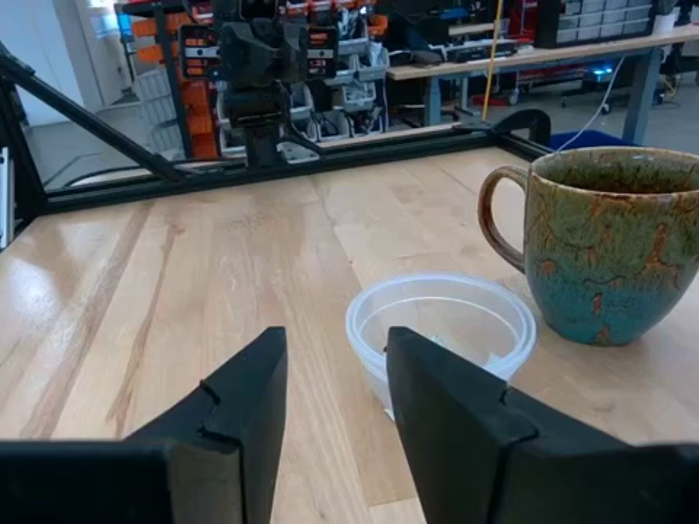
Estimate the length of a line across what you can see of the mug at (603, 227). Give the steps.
Actual span ≈ 13.4 cm
Edge pixels: (603, 147), (603, 344)
Span in pixels = 344 − 147 = 197 px
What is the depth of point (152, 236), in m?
0.585
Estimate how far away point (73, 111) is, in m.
0.701
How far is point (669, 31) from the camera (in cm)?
269.9
